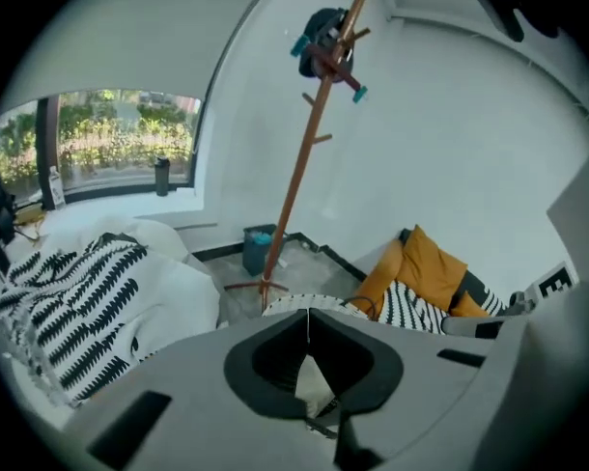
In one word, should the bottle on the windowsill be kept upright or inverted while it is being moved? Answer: Upright
What's the distance from my viewpoint to the wooden coat stand at (298, 172)? A rough figure will do. Answer: 0.44 meters.
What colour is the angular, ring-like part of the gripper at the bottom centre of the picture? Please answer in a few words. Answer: It is black.
How far does point (299, 124) lie from the point of view of this shot? A rough figure will do. Answer: 0.81 meters.
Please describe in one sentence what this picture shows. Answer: The picture shows a white-walled room with a wooden coat stand, a bin, black-and-white patterned fabric, mustard-coloured cushions and a window overlooking greenery, viewed from above a gripper.
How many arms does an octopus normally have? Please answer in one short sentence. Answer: An octopus normally has eight arms.
Find the distance between the blue bin at (257, 249) and the camera. A rough figure will do. Answer: 0.82 meters.
